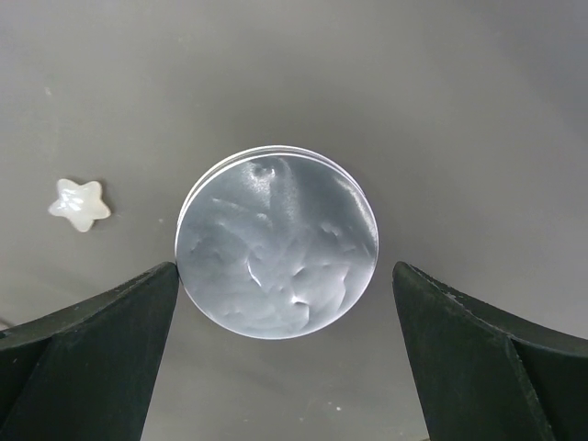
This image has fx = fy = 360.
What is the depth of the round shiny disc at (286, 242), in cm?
14.7
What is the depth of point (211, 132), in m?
0.141
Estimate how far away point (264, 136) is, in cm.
14.3
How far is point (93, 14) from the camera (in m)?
0.123
